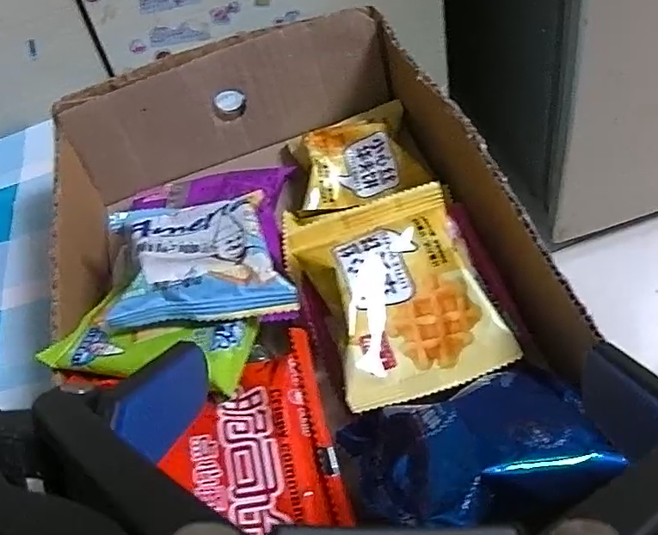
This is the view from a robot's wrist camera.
distance camera to pixel (116, 120) (mm): 343
distance camera to pixel (440, 58) (mm): 543
distance camera to pixel (504, 84) (mm): 627
distance camera to pixel (252, 177) (mm): 341
distance camera to pixel (172, 328) (mm): 245
